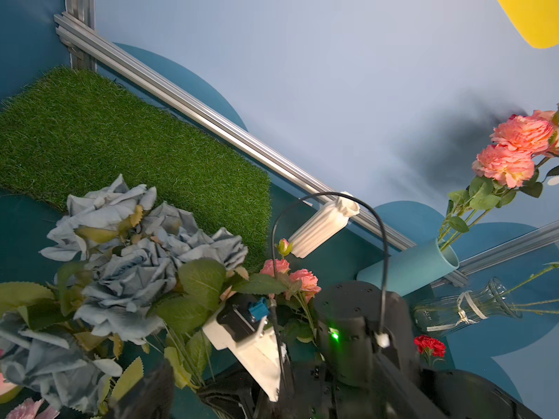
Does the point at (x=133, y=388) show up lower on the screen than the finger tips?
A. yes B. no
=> A.
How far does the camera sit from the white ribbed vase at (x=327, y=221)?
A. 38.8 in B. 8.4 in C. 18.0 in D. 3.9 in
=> C.
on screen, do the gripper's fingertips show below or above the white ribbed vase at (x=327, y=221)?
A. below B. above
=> A.
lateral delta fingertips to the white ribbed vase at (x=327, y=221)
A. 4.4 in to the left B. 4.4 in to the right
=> B.
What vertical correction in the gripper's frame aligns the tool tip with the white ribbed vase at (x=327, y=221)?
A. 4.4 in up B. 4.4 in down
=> B.
